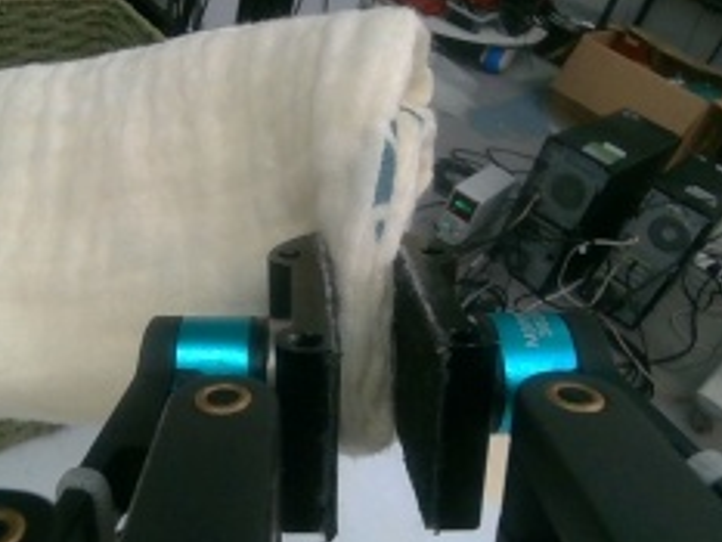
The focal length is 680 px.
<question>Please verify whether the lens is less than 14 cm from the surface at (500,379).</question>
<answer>Yes</answer>
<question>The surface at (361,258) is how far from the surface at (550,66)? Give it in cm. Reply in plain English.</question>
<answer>The Euclidean distance from the surface at (550,66) to the surface at (361,258) measures 315 cm.</answer>
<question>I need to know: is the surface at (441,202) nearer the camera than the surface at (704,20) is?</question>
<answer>Yes</answer>
